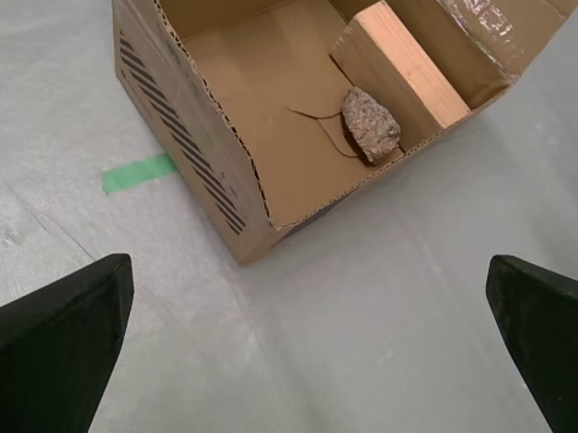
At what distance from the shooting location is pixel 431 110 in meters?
0.41

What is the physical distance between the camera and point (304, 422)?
0.37 metres

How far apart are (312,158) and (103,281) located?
13.97 inches

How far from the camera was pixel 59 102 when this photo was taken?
386mm

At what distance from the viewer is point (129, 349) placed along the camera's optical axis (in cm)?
34.7

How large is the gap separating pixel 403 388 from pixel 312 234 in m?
0.14

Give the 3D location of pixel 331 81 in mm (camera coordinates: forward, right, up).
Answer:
(464, 41, 131)

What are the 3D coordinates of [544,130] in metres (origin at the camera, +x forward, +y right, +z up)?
(0.529, 0.275, 0.094)

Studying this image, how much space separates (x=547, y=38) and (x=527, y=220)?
0.19 m

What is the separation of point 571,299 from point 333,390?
12.59 inches

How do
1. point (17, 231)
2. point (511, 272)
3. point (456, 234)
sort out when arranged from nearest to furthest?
point (511, 272)
point (17, 231)
point (456, 234)

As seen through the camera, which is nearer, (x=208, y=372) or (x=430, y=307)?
(x=208, y=372)

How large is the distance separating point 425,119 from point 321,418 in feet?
0.85

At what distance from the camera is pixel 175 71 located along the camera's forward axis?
0.901ft

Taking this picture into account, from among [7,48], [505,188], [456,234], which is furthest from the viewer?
[505,188]

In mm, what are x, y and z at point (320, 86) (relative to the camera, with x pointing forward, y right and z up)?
(458, 30, 124)

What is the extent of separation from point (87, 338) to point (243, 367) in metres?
0.30

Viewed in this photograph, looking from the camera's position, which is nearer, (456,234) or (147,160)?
(147,160)

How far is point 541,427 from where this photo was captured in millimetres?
422

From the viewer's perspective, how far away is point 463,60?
0.41 metres

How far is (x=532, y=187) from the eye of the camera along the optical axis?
1.641 ft

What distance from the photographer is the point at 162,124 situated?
367 mm

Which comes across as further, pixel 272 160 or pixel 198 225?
pixel 272 160
